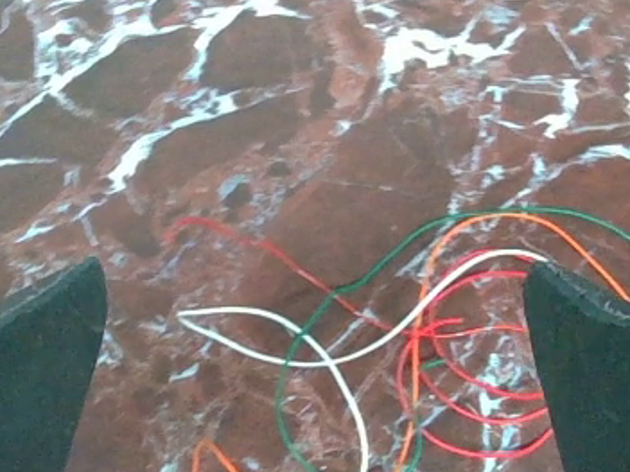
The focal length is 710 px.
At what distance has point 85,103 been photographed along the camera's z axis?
41.2cm

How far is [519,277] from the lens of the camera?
34.3 cm

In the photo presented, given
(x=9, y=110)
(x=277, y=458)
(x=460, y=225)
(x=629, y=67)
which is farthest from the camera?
(x=9, y=110)

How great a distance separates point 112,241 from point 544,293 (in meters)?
0.277

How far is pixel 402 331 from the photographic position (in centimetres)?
33.7

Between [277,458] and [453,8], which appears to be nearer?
[277,458]

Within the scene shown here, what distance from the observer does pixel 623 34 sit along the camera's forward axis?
1.300 feet

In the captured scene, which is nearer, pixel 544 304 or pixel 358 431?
pixel 544 304

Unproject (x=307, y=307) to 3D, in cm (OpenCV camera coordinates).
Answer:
(-0.3, 3.5, 34.7)

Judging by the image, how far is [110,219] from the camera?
37.8 centimetres

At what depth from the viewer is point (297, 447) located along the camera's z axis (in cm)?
32.1

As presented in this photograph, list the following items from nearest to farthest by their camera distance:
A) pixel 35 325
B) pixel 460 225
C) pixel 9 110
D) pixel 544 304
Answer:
pixel 35 325 → pixel 544 304 → pixel 460 225 → pixel 9 110

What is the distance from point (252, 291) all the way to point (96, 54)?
189 millimetres

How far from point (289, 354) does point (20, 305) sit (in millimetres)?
234

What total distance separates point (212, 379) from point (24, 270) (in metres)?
0.121

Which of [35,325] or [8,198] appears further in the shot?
[8,198]

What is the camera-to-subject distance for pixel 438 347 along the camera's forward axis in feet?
1.091

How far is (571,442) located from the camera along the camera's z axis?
12.8 centimetres

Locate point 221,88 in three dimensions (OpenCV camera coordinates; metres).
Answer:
(-0.055, -0.086, 0.407)

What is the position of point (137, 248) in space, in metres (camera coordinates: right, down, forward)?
(-0.093, 0.006, 0.370)

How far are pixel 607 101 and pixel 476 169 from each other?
0.279 feet

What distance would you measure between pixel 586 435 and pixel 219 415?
0.232m

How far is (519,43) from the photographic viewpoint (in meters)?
0.401
